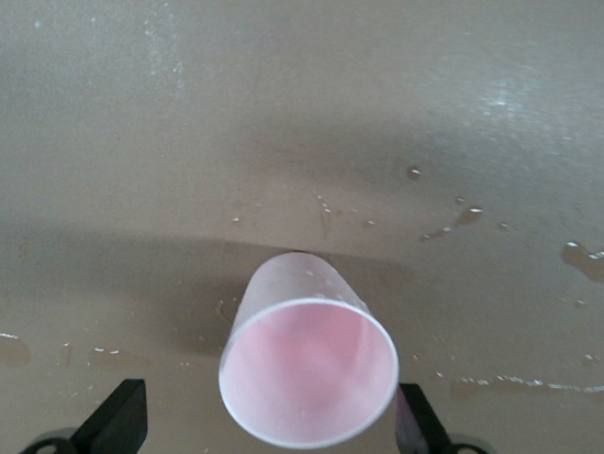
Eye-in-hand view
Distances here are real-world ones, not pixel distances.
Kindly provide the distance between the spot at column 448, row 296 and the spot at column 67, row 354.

approx. 0.243 m

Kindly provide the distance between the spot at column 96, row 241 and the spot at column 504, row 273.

approx. 0.249 m

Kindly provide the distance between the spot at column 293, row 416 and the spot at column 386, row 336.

approx. 0.068 m

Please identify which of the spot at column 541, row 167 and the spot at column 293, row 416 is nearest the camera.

the spot at column 293, row 416

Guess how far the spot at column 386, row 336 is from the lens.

approx. 0.188 m

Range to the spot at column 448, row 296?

approx. 0.271 m

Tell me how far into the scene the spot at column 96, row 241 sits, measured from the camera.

approx. 0.240 m

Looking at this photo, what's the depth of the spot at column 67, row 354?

approx. 0.260 m

